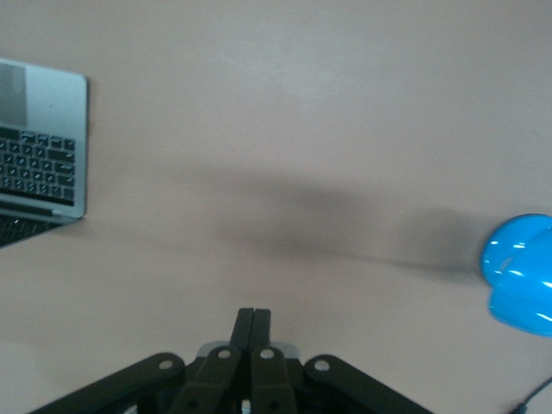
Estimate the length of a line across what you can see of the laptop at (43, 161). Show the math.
Real size: about 23.0 cm
Opposite edges: (43, 67), (43, 231)
Size in pixels = 231 - 67 = 164 px
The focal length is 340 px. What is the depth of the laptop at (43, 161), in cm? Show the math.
Depth = focal length * real size / size in pixels = 340 * 23.0 / 164 = 47.7 cm
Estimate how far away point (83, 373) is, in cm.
60.8
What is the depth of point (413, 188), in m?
0.50
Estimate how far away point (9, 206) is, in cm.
51.5
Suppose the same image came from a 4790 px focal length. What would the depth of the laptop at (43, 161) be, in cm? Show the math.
Depth = focal length * real size / size in pixels = 4790 * 23.0 / 164 = 671.8 cm
